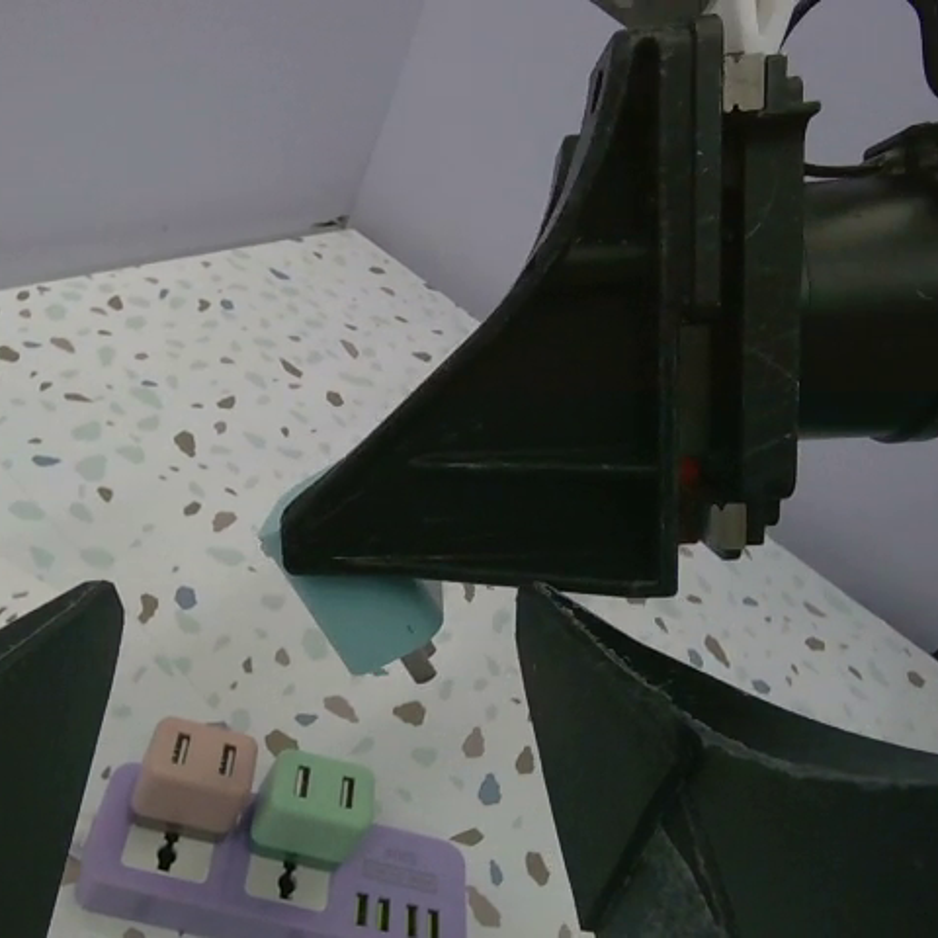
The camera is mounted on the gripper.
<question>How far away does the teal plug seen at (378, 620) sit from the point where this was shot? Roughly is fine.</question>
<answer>Around 18 centimetres.</answer>
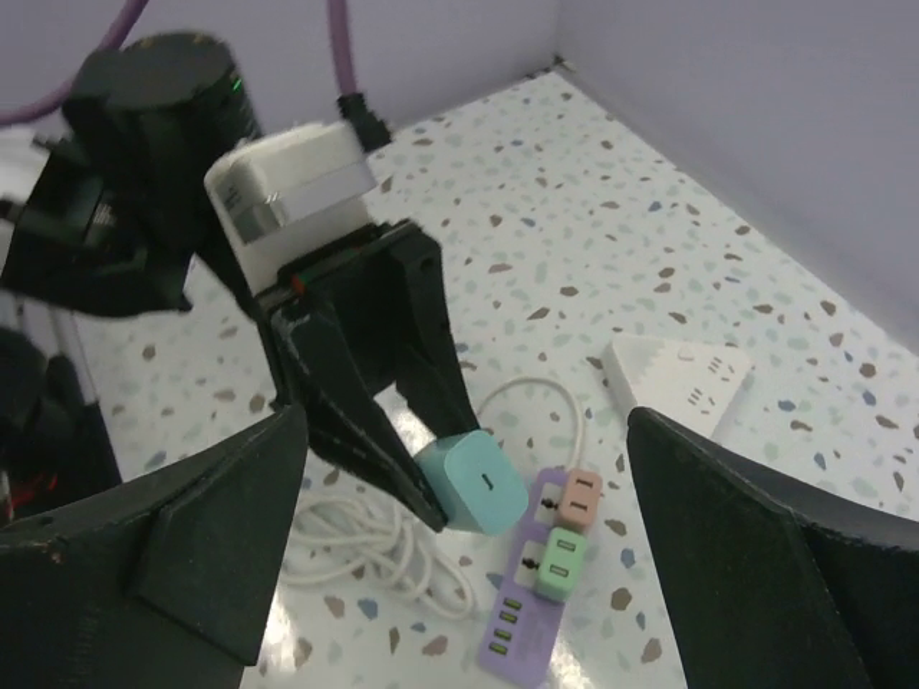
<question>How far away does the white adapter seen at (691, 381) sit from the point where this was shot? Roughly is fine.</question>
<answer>Around 50 centimetres.</answer>
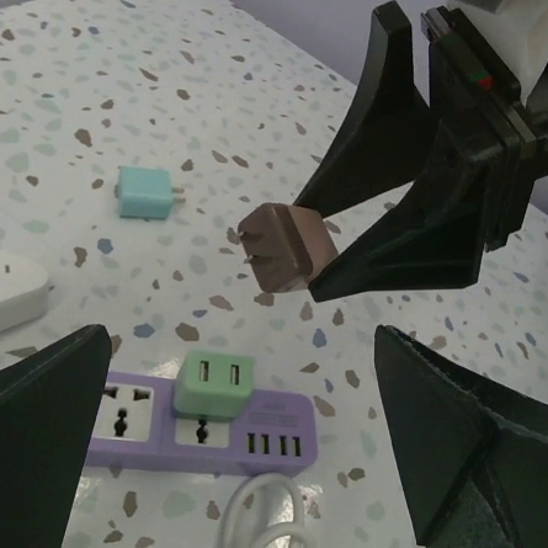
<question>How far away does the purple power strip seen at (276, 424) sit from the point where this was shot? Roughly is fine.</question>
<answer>Around 32 centimetres.</answer>
